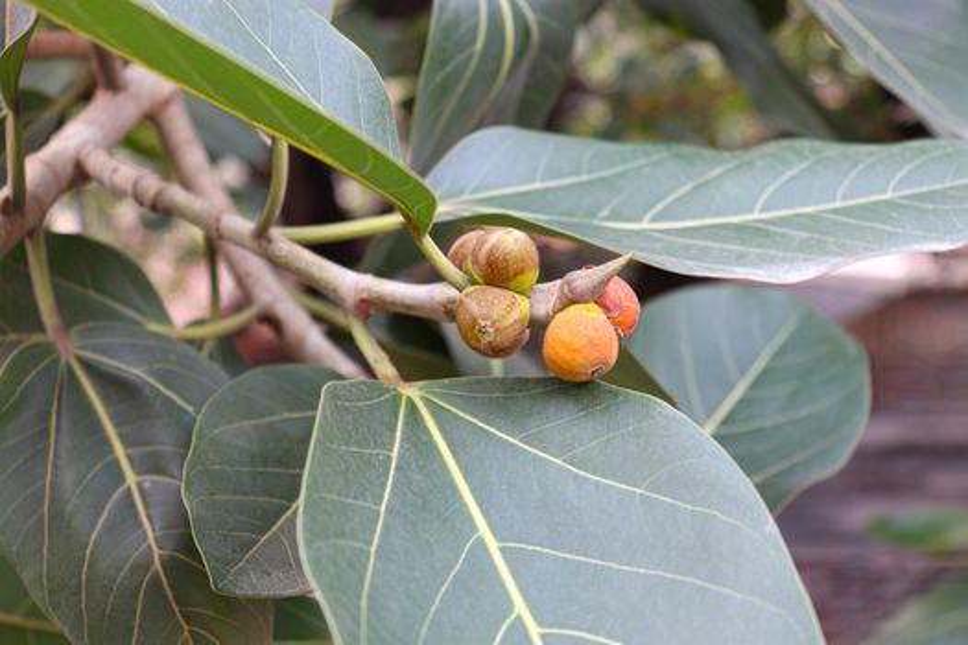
Query: Tell me if the tree branch seen at (x=319, y=266) is wider than 2cm. Reply YES or NO.
Result: NO.
Query: Next: overall length of the fruit cluster. Give it in centimeters. Tell me briefly.
Result: Taking its longest dimension, the fruit cluster measures about 4.0cm.
Query: Give the depth of the fruit cluster relative to the camera. Give it in centimeters. Tell me briefly.
Result: The fruit cluster lies at roughly 35.0cm from the camera.
Query: How wide is the small stem seen at (x=343, y=229) where the fingers would close on it, in centimeters? Tell me briefly.
Result: The physical width of the small stem seen at (x=343, y=229) comes out to 0.4cm.
Query: How wide does the fig fruit seen at (x=579, y=343) measure, in centimeters? Tell me briefly.
Result: A grasp on the fig fruit seen at (x=579, y=343) requires a jaw opening of about 1.7cm.
Query: Guess how far the small stem seen at (x=343, y=229) is from the lens. Give it in centimeters. Tell me briefly.
Result: In camera coordinates, the small stem seen at (x=343, y=229) has a depth of 41.7cm.
